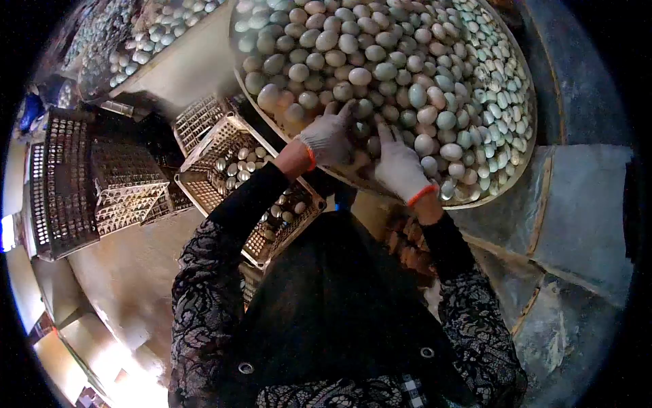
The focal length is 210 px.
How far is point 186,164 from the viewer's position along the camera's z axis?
572mm

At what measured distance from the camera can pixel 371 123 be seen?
1.301 feet

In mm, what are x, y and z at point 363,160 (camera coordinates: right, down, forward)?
(80, -95, 392)

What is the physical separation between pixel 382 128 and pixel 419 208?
164mm

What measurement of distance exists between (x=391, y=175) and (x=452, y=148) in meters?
0.188

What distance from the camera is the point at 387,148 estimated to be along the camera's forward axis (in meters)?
0.356

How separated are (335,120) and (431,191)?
212mm

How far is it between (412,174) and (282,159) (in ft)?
0.736

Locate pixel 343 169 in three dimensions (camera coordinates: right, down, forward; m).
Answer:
(0.040, -0.076, 0.389)

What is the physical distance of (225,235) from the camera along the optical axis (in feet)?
0.898

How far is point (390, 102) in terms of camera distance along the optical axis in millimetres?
391

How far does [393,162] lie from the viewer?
1.158 ft

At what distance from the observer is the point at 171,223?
1.259m

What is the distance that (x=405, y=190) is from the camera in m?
0.340

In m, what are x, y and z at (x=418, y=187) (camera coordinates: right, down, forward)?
(0.169, -0.038, 0.336)

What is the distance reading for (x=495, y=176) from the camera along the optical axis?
0.414 m
